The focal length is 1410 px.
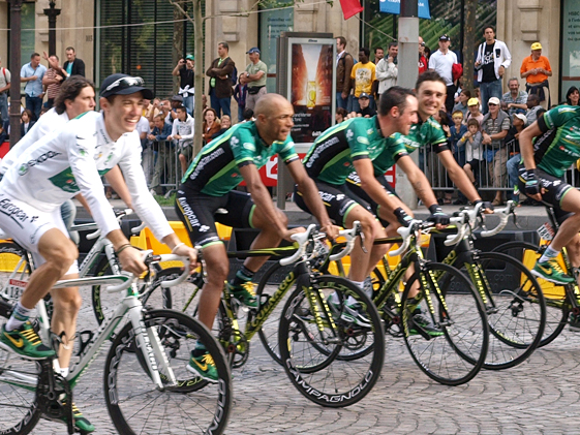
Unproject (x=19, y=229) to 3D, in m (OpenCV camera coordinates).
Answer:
(-1.34, 0.06, 7.01)

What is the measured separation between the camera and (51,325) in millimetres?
7291

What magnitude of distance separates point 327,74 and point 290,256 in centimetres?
1206

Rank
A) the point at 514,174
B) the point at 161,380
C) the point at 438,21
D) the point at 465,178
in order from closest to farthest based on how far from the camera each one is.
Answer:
the point at 161,380
the point at 465,178
the point at 514,174
the point at 438,21

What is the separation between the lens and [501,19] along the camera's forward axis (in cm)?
2962

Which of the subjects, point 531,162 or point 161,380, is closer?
point 161,380

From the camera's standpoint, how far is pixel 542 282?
991cm

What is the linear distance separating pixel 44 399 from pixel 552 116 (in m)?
4.78

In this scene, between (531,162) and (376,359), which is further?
(531,162)

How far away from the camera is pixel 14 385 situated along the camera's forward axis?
694 centimetres

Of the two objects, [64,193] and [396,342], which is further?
[396,342]

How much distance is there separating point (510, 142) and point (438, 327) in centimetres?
1246

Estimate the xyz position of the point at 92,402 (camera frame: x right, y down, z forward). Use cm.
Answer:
(-113, 106, 813)

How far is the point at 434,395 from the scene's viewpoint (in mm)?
8301

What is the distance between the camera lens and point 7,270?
10.1m

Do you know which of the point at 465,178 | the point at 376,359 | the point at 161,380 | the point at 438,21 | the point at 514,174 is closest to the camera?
the point at 161,380

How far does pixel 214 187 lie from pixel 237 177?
174mm

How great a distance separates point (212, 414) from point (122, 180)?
2.33m

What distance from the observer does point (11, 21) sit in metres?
24.4

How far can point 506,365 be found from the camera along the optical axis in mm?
9037

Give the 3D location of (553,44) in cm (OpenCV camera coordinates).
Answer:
(553, -362, 2950)

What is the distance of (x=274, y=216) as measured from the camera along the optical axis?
8.20 m

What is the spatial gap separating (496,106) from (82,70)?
8702 millimetres
